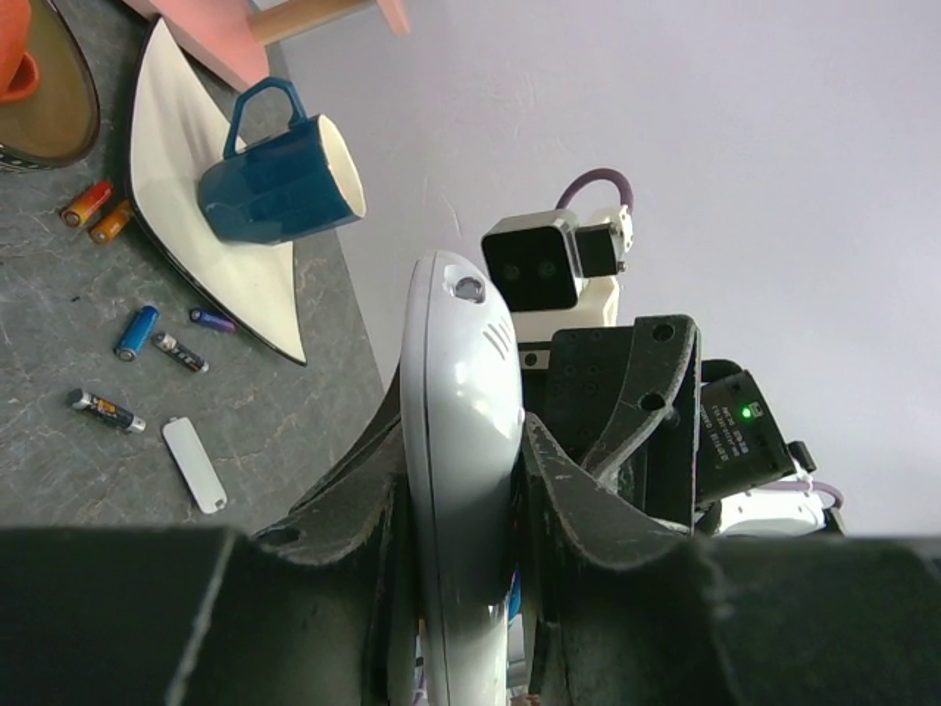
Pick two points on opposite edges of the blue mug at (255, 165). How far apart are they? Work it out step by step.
Physical size ≈ 11.6 cm
Endpoints: (199, 183), (342, 139)
Size in pixels = √((342 - 199)² + (183 - 139)²) = 150 px
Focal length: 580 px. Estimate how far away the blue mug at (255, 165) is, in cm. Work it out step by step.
Distance from the camera = focal length × physical size / size in pixels = 580 × 11.6 / 150 = 44.9 cm
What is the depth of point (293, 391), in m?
0.53
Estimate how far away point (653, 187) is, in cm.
80.3
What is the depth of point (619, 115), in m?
0.81
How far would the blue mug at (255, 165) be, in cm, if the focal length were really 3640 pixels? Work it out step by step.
Distance from the camera = focal length × physical size / size in pixels = 3640 × 11.6 / 150 = 281.5 cm
